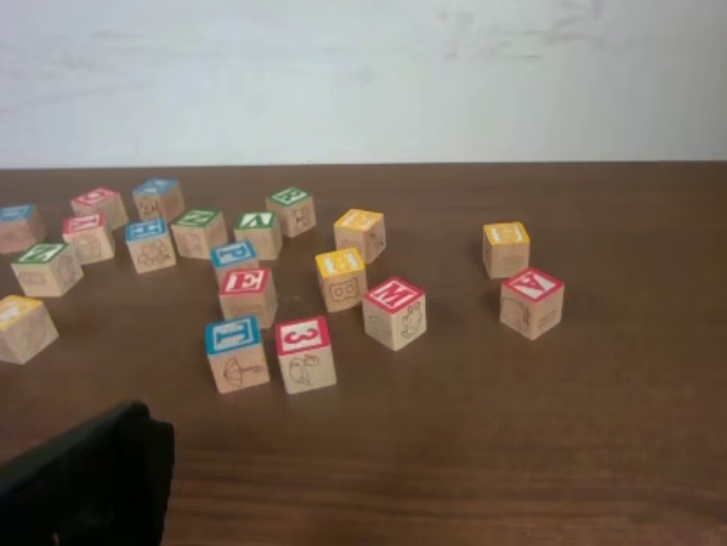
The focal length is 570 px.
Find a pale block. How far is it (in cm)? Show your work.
Position in the image: (530, 290)
Opposite edges: (519, 331), (542, 272)
Span in the image = √((542 - 519)² + (331 - 272)²) = 63 px
Actual span ≈ 4.1 cm
Depth = focal length × actual span / span in the image = 570 × 4.1 / 63 = 37.1 cm
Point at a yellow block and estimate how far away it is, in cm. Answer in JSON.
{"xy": [337, 264], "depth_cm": 39.9}
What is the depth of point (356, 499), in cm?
27.2
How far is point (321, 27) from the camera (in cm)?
56.0
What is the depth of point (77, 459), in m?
0.08
